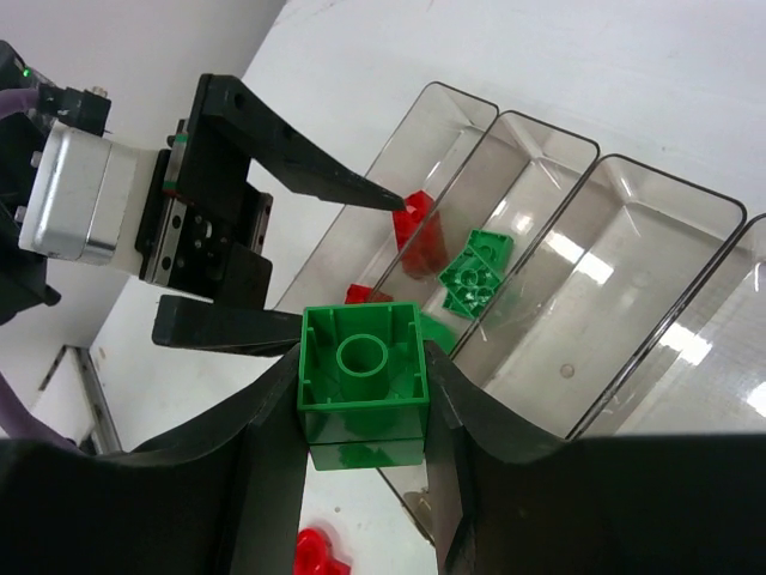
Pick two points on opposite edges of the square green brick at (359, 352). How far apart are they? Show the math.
Actual size ≈ 3.7 cm
Edges: (357, 304), (365, 441)
Size in pixels = √((365 − 357)² + (441 − 304)²) = 137 px
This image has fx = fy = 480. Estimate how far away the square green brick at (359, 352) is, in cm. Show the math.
Distance from the camera = focal length × actual size / size in pixels = 480 × 3.7 / 137 = 13.0 cm
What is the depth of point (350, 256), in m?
0.424
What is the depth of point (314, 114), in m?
0.551
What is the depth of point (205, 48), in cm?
72.4
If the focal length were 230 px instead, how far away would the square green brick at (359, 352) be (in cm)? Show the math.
Distance from the camera = focal length × actual size / size in pixels = 230 × 3.7 / 137 = 6.2 cm
